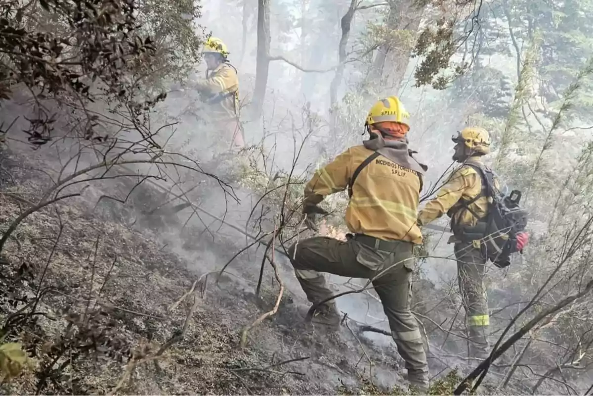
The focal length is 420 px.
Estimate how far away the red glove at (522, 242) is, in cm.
503.9
